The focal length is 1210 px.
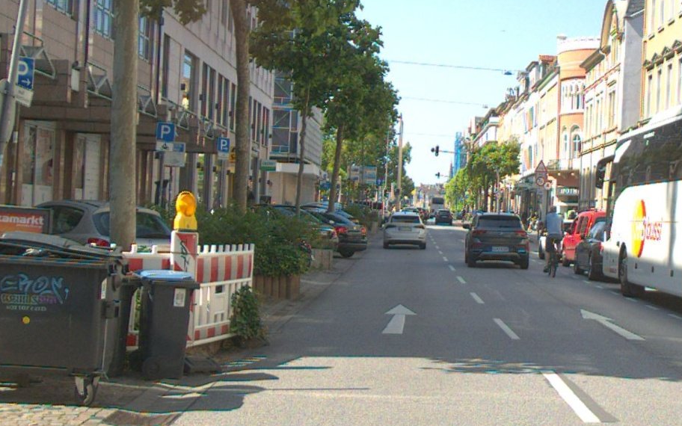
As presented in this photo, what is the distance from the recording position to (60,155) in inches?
1521

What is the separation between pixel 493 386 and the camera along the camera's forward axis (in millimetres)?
10775

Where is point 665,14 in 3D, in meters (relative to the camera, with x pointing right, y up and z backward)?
(16.44, 9.59, -60.33)

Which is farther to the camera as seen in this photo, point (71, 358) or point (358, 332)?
point (358, 332)

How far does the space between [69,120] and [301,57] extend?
7.04 metres

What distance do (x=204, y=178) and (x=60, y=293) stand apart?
56.6m

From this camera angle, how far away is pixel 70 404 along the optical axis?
373 inches

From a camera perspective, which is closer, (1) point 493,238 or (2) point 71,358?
(2) point 71,358

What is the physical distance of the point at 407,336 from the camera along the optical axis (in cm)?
1510

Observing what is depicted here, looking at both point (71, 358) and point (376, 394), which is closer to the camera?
point (71, 358)

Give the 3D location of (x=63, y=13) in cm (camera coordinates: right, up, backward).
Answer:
(-834, 576, -3713)

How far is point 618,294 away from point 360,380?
15103 millimetres

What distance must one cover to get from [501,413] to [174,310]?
3482 mm

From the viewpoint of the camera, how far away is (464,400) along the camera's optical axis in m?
9.87

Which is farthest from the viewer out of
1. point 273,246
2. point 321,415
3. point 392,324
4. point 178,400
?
point 273,246

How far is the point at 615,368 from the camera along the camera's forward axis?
1210 cm

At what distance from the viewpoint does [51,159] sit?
38.4 metres

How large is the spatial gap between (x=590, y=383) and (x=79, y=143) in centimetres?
3283

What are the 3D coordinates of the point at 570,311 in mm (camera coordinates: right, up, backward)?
(3696, -1506, -19185)

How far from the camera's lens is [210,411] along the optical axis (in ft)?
30.8

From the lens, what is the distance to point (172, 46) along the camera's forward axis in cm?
5474

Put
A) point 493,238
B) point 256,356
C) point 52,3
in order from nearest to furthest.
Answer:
point 256,356 → point 493,238 → point 52,3

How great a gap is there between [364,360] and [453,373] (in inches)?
46.5
